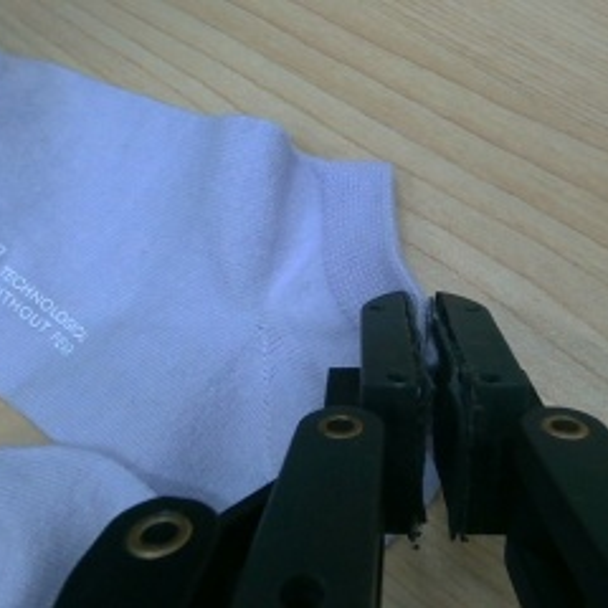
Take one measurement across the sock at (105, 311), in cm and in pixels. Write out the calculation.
Physical size ≈ 8.7 cm
Edges: (60, 439), (177, 109)
Apparent size = √((177 − 60)² + (439 − 109)²) = 350 px
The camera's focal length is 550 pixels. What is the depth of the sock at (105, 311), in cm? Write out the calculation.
Depth = focal length × physical size / apparent size = 550 × 8.7 / 350 = 13.7 cm
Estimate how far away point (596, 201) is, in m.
0.125
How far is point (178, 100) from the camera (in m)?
0.153
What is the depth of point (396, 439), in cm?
7.4
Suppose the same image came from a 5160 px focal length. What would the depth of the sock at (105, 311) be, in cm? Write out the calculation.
Depth = focal length × physical size / apparent size = 5160 × 8.7 / 350 = 128.3 cm
